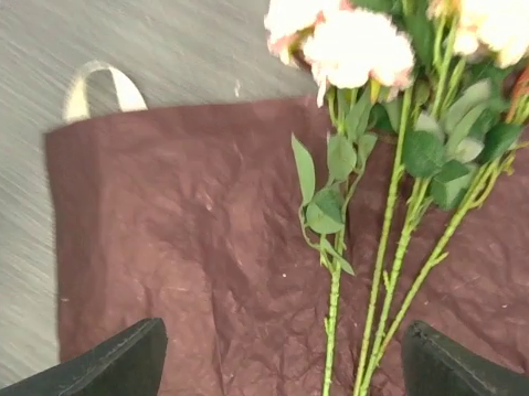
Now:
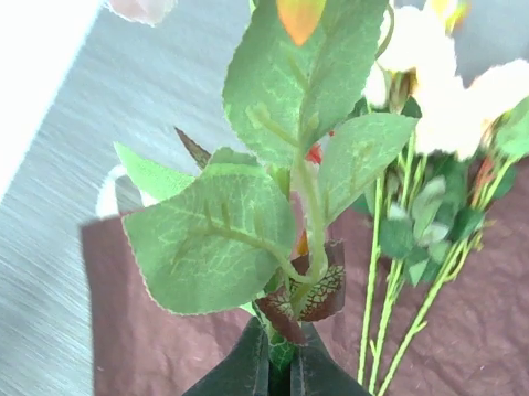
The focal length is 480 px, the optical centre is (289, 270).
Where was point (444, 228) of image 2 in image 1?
[478, 145]
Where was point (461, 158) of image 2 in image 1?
[504, 61]
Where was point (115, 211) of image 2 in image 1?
[85, 116]
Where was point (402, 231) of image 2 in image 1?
[432, 145]
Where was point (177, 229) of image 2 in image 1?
moved
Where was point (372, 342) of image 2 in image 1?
[386, 274]
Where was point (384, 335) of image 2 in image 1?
[400, 267]
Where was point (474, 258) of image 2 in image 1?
[502, 184]
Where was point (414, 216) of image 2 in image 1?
[448, 128]
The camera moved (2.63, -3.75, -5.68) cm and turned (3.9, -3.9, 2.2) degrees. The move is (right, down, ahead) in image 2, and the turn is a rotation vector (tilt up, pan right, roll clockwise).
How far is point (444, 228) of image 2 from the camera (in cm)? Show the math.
Match in image 1: (478, 145)
Lens distortion: small
Corrected for the turn = (478, 145) rotated by (-3.9, 3.9, -2.2) degrees = (509, 168)
Disparity in x = 509 - 444 = 65 px
Pixels from centre = 509 - 289 = 220 px
Depth = (focal length * move right - pixels from centre * move ahead) / disparity = (480 * 2.63 - 220 * (-5.68)) / 65 = (1262.4 - (-1249.6)) / 65 = 2512 / 65 = 38.6 cm
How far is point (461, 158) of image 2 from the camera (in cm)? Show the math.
Match in image 1: (504, 61)
Lens distortion: small
Corrected for the turn = (504, 61) rotated by (-3.9, 3.9, -2.2) degrees = (530, 84)
Disparity in y = 84 - 158 = -74 px
Pixels from centre = 84 - 270 = -186 px
Depth = (focal length * move down - pixels from centre * move ahead) / disparity = (480 * (-3.75) - (-186) * (-5.68)) / (-74) = (-1800 - 1056.48) / (-74) = -2856.48 / (-74) = 38.6 cm
